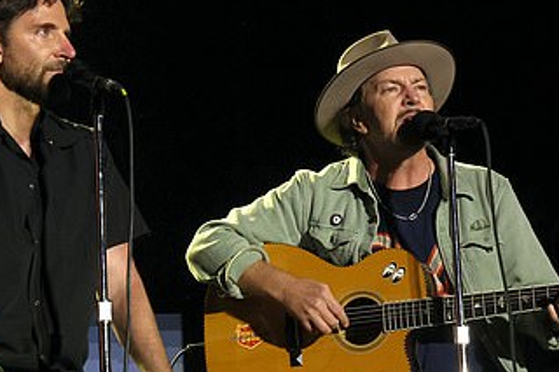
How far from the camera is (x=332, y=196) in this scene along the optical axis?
4.57 meters

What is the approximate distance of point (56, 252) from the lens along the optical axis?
12.6ft

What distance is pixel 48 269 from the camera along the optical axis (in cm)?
382

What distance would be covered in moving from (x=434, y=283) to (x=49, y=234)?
1205 mm

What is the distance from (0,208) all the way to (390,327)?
1251 mm

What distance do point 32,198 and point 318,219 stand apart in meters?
1.06

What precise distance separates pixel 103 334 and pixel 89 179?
0.55 meters

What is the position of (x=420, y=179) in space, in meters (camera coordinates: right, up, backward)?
(0.43, 0.02, -4.60)

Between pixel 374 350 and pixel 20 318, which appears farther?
pixel 374 350

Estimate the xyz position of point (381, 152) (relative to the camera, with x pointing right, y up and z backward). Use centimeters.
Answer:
(31, 10, -466)

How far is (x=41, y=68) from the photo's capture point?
154 inches

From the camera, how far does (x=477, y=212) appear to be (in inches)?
177

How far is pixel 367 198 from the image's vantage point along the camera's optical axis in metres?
4.56

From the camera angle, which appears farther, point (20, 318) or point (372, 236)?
point (372, 236)

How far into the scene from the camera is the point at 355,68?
15.5 ft

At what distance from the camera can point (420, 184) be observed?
181 inches

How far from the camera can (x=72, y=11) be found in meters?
4.09

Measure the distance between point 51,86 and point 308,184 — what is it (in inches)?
42.5

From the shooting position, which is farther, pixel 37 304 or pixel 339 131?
pixel 339 131

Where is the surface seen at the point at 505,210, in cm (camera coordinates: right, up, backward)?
(67, -7, -448)

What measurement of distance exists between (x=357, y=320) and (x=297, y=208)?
411 millimetres
